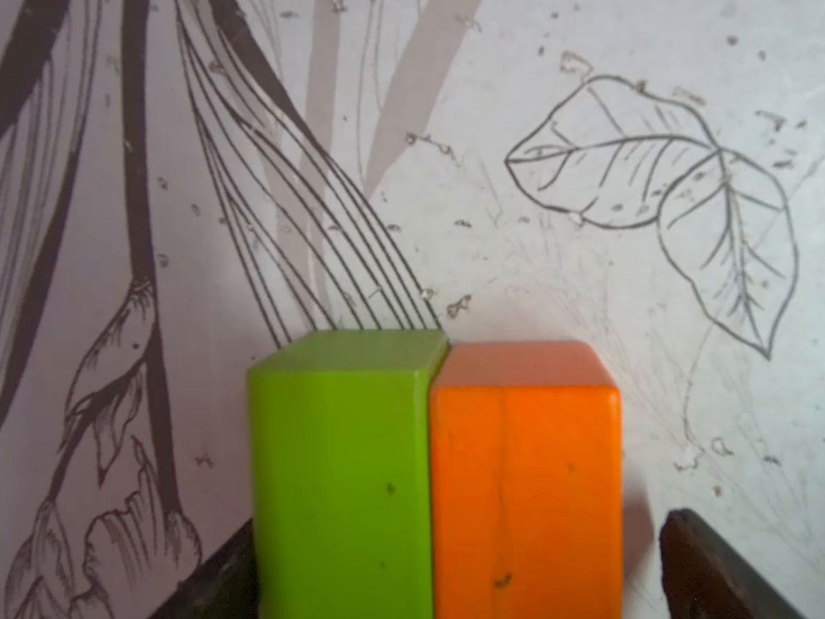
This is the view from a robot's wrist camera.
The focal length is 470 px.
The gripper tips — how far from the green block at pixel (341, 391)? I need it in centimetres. 4.4
